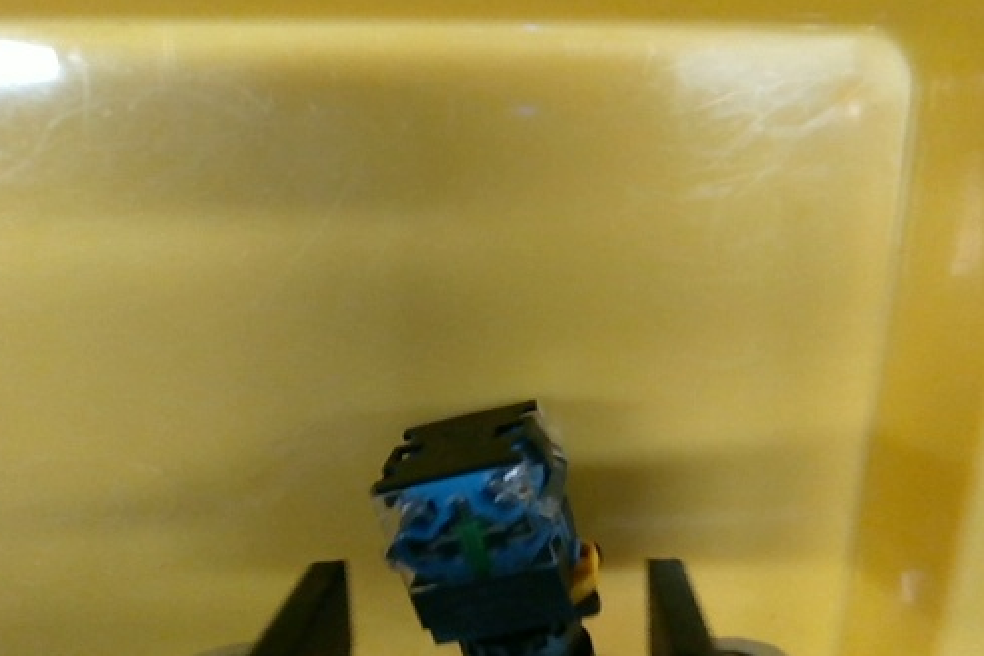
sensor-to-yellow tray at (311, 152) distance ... 15.9 centimeters
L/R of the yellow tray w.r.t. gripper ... left
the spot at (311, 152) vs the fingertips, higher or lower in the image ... higher
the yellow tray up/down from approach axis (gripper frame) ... up: 9.3 centimeters
